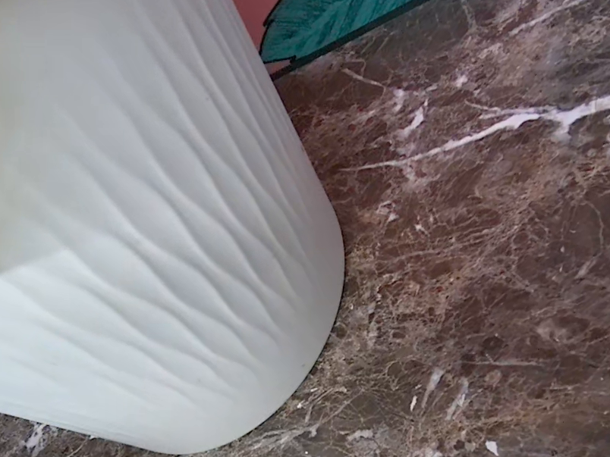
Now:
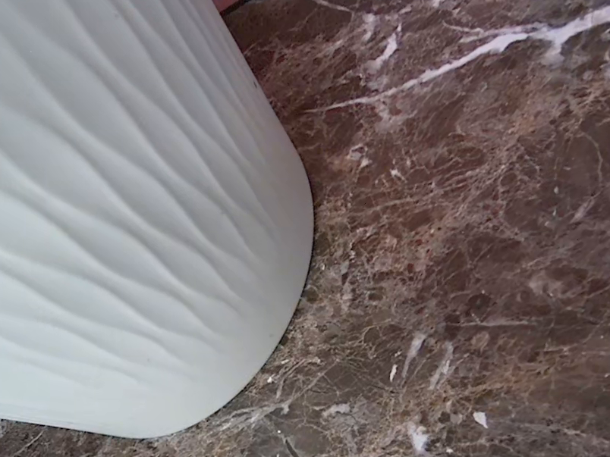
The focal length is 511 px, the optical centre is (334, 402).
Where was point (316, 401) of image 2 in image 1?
[342, 426]
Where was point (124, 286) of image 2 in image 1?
[189, 315]
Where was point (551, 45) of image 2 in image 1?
[560, 125]
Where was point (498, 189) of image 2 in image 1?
[511, 246]
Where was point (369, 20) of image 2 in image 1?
[399, 95]
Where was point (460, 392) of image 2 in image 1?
[474, 422]
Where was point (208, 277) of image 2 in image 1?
[256, 310]
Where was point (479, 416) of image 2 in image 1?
[490, 445]
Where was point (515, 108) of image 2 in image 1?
[527, 177]
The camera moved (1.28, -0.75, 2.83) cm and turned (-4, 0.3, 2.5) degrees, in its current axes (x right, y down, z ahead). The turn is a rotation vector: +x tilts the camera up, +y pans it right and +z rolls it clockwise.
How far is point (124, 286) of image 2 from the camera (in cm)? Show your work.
In image 1: (189, 315)
Lens distortion: small, but non-square pixels can throw off triangulation
Depth ≈ 19.5 cm
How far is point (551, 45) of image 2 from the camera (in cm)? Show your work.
In image 1: (560, 125)
Lens distortion: small, but non-square pixels can throw off triangulation
Depth ≈ 26.5 cm
